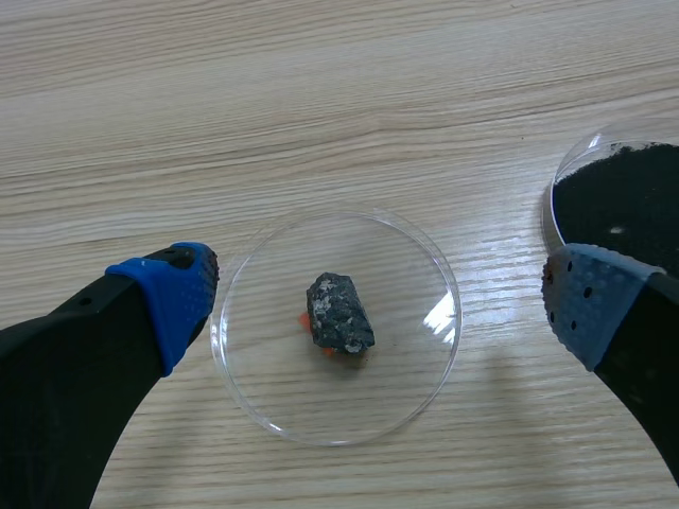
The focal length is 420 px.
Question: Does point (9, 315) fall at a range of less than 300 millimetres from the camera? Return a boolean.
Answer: True

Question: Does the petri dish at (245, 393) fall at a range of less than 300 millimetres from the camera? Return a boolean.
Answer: True

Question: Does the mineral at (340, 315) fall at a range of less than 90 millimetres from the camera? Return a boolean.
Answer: False

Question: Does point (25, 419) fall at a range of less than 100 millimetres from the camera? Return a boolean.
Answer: True

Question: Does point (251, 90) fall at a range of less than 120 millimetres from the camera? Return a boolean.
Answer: False

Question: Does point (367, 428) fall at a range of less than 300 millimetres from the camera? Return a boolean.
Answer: True

